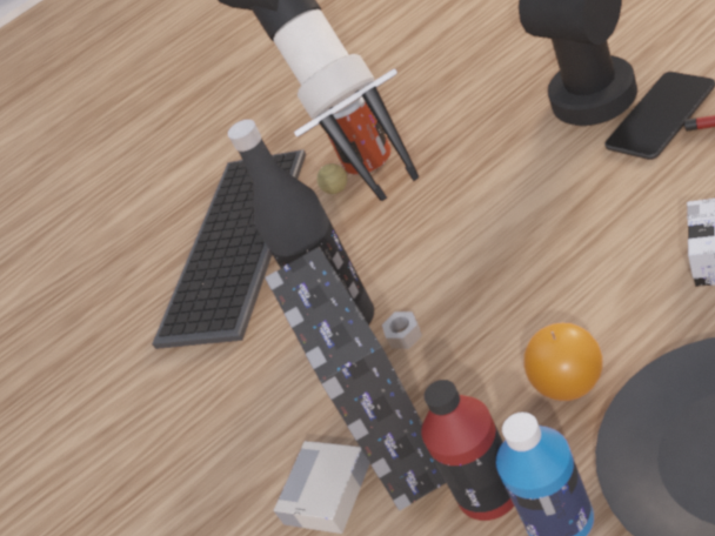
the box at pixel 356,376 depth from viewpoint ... 0.92 meters
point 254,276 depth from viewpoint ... 1.37 meters
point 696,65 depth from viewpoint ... 1.37 meters
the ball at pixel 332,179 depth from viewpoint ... 1.42 meters
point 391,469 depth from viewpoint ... 1.01 meters
